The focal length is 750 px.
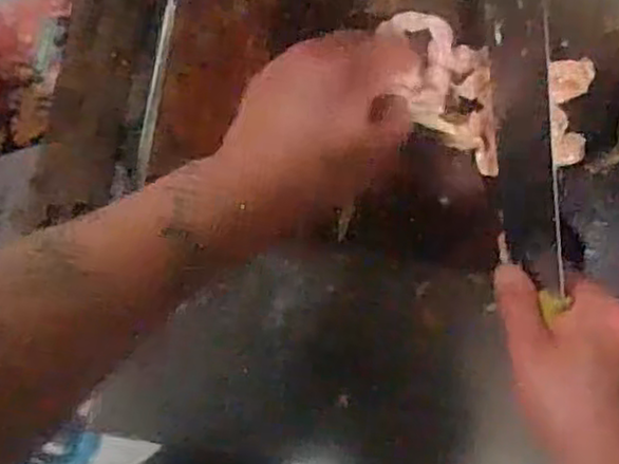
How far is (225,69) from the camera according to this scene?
50.4cm

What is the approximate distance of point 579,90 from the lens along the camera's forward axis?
47.7cm

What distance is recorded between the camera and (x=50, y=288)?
35.6 centimetres

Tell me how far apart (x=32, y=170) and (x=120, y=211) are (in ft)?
0.463

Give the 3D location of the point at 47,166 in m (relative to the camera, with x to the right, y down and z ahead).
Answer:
(-0.164, -0.043, 0.501)

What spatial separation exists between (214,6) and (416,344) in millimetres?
256

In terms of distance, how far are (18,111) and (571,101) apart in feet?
1.153

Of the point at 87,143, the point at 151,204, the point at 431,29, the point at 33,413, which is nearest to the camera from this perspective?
the point at 33,413

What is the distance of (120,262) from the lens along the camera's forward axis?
1.230 ft

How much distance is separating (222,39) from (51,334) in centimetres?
23.4

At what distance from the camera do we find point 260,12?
19.73 inches

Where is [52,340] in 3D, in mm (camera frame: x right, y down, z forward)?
(-113, 48, 356)

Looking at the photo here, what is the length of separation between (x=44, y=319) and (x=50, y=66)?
0.650ft

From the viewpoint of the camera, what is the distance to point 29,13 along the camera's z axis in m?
0.481

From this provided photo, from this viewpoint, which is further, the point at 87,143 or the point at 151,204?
the point at 87,143

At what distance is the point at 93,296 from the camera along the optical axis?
368 mm

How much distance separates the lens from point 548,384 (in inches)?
15.13

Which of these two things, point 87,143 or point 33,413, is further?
point 87,143

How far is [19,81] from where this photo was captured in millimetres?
484

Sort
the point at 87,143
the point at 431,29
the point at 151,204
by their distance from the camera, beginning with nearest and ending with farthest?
the point at 151,204
the point at 431,29
the point at 87,143

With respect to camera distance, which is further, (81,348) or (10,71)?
(10,71)

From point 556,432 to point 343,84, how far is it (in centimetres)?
22.0

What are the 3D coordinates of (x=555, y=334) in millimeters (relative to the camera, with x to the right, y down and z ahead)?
(129, 54, 387)
